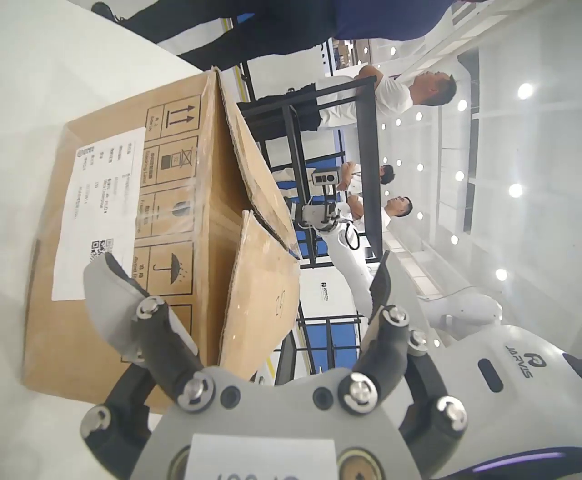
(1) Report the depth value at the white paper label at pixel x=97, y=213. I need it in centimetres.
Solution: ~15.7 centimetres
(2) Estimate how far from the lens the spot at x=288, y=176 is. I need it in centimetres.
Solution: ~291.3 centimetres
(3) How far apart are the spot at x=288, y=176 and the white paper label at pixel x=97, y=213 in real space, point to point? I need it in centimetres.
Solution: ~290.6 centimetres
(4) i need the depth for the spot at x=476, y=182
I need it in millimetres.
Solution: ~4682 millimetres
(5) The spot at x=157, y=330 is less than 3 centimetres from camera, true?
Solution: no
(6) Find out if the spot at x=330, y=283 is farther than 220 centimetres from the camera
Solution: yes
